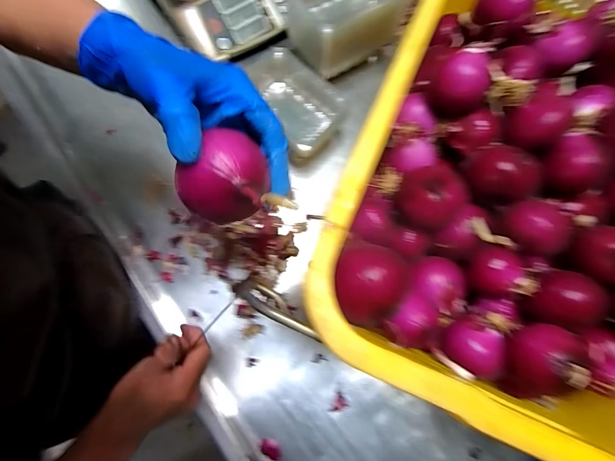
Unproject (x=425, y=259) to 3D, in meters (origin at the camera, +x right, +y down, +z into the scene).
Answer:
(0.159, 0.038, 0.421)

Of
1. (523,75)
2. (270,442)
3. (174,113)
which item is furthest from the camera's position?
(270,442)

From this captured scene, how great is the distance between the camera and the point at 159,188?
55.3 cm

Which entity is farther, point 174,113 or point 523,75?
point 523,75

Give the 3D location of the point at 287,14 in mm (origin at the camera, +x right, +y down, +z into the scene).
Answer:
(-43, -455, 625)

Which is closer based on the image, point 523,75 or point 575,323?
point 575,323

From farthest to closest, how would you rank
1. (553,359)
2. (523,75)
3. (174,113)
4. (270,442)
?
1. (270,442)
2. (523,75)
3. (553,359)
4. (174,113)

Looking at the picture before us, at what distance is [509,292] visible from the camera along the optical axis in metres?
0.380

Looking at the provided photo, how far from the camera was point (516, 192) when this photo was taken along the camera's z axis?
0.396m

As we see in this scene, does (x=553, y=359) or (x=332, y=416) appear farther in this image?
(x=332, y=416)

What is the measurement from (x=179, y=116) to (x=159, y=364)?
25.7cm

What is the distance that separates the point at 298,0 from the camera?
2.035 feet

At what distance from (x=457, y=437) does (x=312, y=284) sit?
17.18 inches

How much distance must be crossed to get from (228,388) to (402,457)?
0.915ft

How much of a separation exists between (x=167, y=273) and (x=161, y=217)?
0.103 metres

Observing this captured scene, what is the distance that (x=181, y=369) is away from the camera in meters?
0.308

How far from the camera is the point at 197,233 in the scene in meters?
0.522

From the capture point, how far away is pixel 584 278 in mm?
367

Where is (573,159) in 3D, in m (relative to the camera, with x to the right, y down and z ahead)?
(0.317, -0.085, 0.374)

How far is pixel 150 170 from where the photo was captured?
56.4 cm

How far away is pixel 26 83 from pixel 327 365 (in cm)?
76.2

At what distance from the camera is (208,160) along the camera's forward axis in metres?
0.185

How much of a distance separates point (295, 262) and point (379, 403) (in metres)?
0.254
